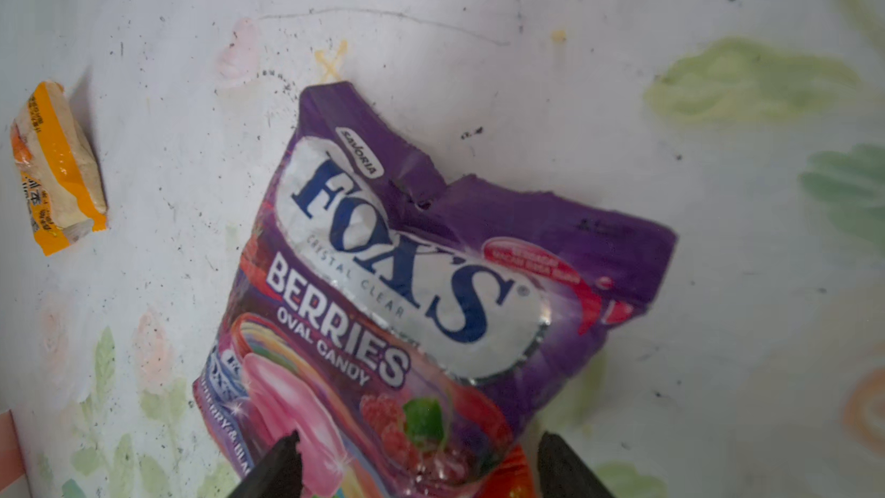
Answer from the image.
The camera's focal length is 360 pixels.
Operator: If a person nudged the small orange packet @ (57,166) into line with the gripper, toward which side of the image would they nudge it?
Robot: right
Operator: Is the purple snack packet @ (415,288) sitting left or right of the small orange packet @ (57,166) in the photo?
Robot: right
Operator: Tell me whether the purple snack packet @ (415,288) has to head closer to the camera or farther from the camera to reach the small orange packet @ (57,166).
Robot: farther
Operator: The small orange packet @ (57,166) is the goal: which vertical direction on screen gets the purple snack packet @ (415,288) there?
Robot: up
